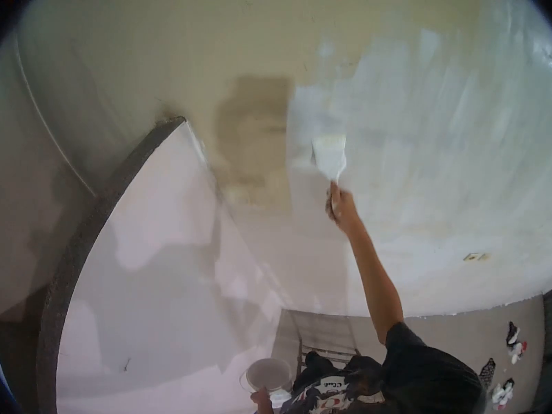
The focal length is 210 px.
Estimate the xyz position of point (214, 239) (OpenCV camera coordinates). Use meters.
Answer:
(-0.234, 0.122, 0.774)

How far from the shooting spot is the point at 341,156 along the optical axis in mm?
493

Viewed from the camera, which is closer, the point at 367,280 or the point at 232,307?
the point at 367,280

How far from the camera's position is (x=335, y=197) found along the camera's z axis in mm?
465

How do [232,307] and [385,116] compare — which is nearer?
[385,116]

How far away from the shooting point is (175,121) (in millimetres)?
538

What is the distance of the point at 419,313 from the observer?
1.624 m

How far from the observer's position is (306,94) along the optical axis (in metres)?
0.428

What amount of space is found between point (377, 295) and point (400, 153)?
0.361m

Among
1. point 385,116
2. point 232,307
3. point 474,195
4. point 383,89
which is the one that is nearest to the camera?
point 383,89

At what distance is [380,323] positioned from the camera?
35.7 cm

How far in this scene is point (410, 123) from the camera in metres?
0.410

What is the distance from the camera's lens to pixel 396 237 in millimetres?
743

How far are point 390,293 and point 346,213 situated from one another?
19.9cm

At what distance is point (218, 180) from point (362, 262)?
536 millimetres

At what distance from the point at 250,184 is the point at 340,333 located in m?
1.899

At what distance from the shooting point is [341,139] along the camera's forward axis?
19.31 inches

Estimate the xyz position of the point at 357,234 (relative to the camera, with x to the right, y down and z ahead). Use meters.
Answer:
(0.170, 0.057, 0.423)

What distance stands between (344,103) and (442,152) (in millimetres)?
311

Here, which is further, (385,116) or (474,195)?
(474,195)

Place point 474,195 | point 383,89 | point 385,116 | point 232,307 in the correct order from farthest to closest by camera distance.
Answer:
point 232,307, point 474,195, point 385,116, point 383,89

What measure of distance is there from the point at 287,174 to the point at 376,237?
1.400ft

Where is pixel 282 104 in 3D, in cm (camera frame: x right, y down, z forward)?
(1.5, -23.9, 45.7)
